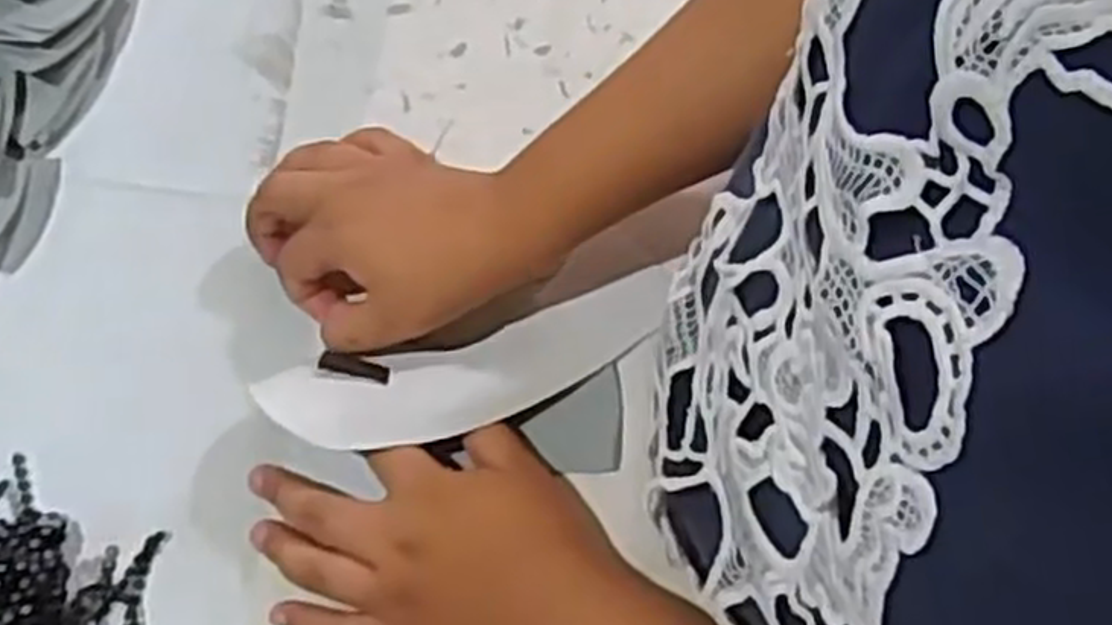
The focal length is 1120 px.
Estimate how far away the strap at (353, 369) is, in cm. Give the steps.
Endpoints: (318, 359), (390, 374)
Physical size: about 3.0 cm
Size in pixels = sqrt((390 - 318)^2 + (374 - 359)^2) = 74 px
Distance from the camera = focal length * physical size / size in pixels = 1120 * 3.0 / 74 = 45.4 cm
